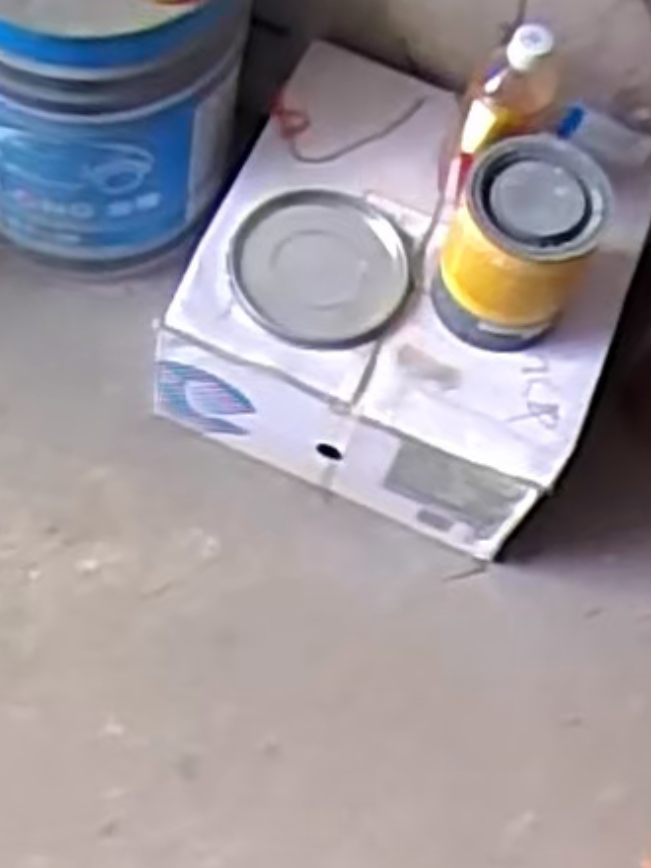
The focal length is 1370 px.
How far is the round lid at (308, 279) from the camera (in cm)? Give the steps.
Opposite edges: (227, 269), (412, 269)
Real span ≈ 15.4 cm
Span in the image = 412 − 227 = 185 px
Distance = focal length × real span / span in the image = 1370 × 15.4 / 185 = 114.0 cm
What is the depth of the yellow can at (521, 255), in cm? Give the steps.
Opposite edges: (562, 140), (474, 345)
Real span ≈ 17.5 cm
Span in the image = √((562 − 474)² + (345 − 140)²) = 223 px
Distance = focal length × real span / span in the image = 1370 × 17.5 / 223 = 107.5 cm
